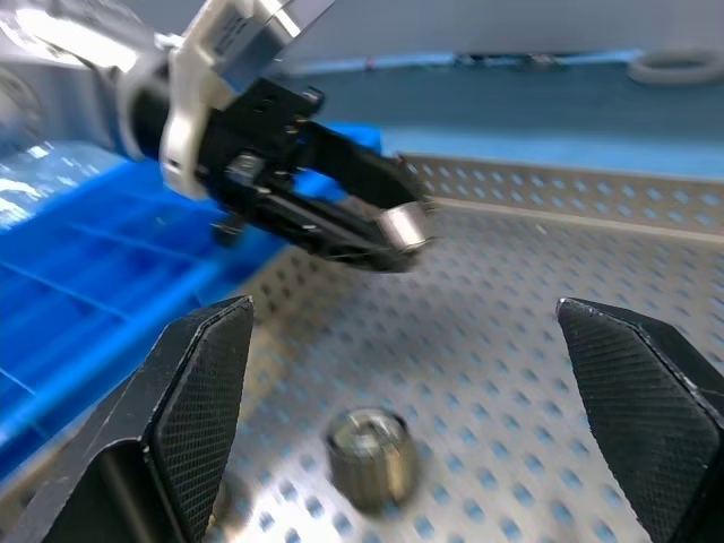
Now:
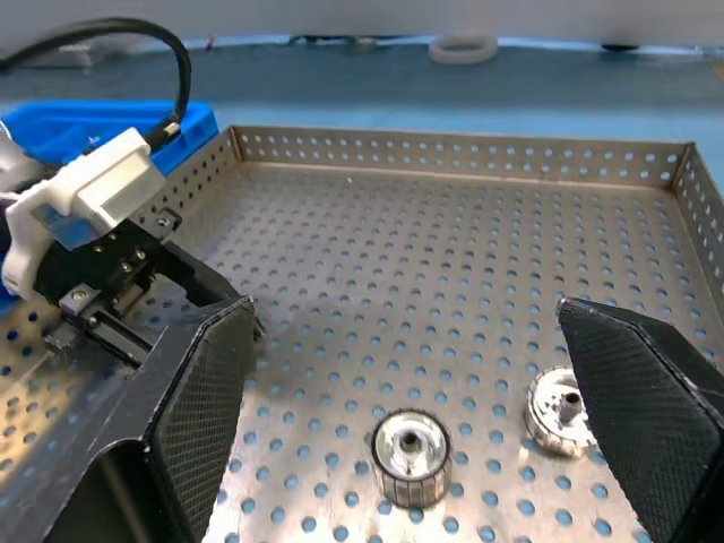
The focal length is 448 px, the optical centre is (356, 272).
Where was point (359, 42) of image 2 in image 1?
[535, 61]
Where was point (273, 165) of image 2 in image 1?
[441, 202]
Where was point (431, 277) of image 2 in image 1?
hidden
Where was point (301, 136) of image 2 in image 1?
[480, 170]
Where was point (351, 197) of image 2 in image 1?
[544, 251]
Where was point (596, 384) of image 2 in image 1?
on the gripper
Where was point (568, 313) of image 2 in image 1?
on the gripper
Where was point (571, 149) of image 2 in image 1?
out of view
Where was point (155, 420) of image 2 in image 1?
on the gripper
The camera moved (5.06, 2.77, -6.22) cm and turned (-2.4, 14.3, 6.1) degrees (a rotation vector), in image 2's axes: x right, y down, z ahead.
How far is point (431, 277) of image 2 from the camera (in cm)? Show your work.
In image 1: hidden, so can't triangulate
Depth ≈ 30.3 cm
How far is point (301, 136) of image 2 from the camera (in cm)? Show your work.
In image 1: (480, 170)
Lens distortion: small
Corrected for the turn = (480, 170) rotated by (2.4, -14.3, -6.1) degrees = (354, 147)
Disparity in x = 354 − 301 = 53 px
Pixels from centre = 354 − 356 = -2 px
Depth = (focal length × move right − pixels from centre × move ahead) ÷ disparity = (448 × 5.06 − (-2) × (-6.22)) ÷ 53 = (2266.88 − 12.44) ÷ 53 = 2254.44 ÷ 53 = 42.5 cm
